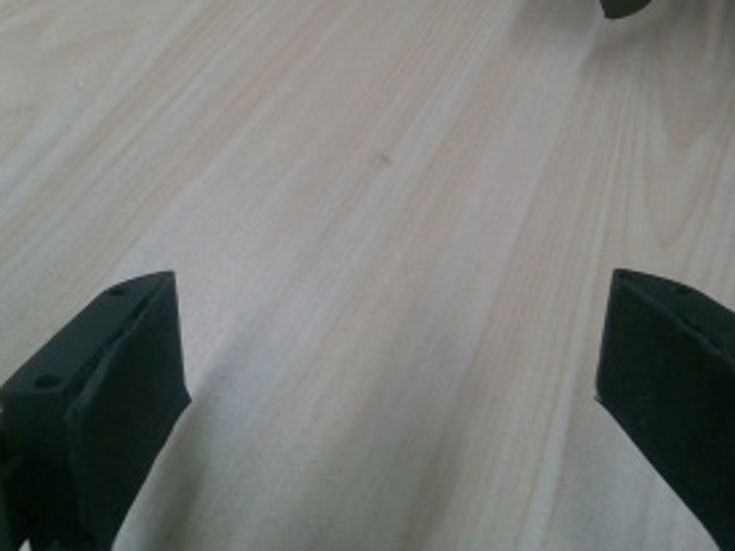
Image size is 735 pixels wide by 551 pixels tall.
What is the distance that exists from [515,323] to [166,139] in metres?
0.10

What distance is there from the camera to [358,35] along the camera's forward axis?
18.7 centimetres

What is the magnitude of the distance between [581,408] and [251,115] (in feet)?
0.37

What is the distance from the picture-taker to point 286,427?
118mm

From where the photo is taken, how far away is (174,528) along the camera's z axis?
0.10 m

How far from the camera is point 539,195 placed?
0.548ft

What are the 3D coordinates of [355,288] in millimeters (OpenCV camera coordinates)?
(-3, 3, 138)

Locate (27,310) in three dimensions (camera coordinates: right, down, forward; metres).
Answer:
(-0.073, 0.007, 0.119)

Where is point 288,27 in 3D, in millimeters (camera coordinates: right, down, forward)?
(-25, -80, 182)

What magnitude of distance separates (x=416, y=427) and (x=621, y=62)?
6.31 inches

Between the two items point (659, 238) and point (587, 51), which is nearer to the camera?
point (659, 238)

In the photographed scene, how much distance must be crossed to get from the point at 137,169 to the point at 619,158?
0.14 m

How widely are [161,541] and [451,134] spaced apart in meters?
0.13

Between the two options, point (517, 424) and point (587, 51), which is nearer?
point (517, 424)

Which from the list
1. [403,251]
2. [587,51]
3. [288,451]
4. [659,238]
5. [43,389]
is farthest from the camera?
[587,51]

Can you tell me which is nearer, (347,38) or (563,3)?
(347,38)

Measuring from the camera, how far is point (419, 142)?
0.17 metres

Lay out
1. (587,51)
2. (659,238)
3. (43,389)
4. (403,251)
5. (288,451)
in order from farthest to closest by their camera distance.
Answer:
(587,51) > (659,238) > (403,251) > (288,451) > (43,389)

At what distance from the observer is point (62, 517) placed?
6.4cm

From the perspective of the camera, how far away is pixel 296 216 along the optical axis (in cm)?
14.5

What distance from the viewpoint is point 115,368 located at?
0.231ft

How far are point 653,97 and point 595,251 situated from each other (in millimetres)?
79

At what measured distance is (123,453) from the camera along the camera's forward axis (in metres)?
0.07
